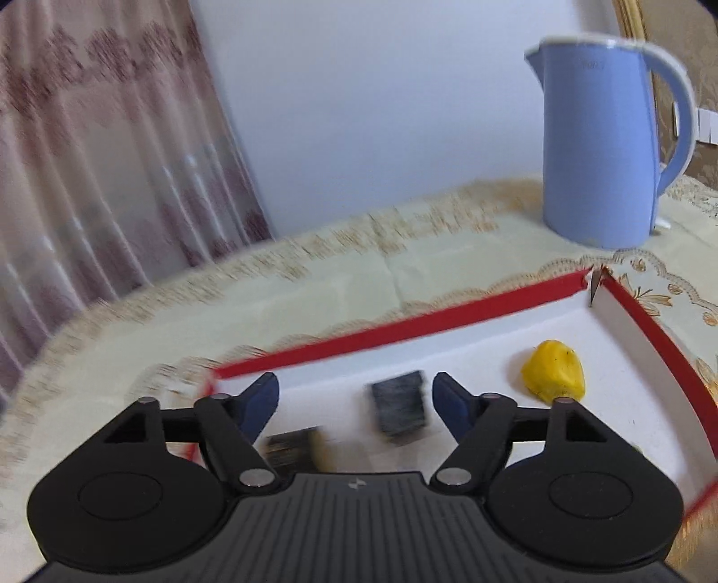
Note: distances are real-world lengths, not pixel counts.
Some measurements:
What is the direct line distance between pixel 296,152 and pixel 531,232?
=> About 92.7cm.
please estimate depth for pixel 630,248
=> 28.4cm or so.
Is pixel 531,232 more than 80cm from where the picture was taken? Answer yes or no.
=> no
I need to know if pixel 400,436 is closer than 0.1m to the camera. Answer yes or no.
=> no
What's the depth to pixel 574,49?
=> The camera is 20.7cm from pixel 574,49.
